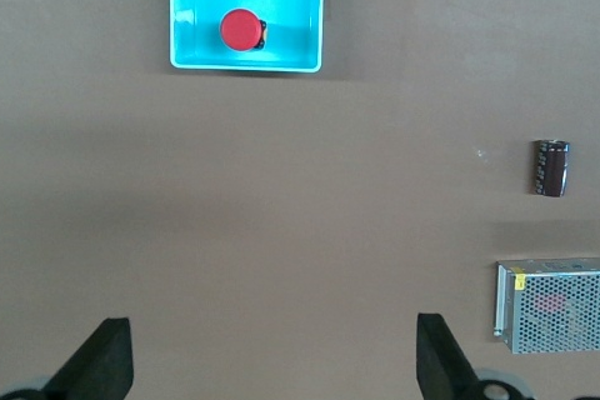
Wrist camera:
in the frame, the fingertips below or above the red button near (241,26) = Below.
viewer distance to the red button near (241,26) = 17.7 inches.
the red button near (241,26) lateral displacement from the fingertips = Left 2.0 inches.
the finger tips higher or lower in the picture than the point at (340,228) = Lower.
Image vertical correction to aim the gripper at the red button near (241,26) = Up.
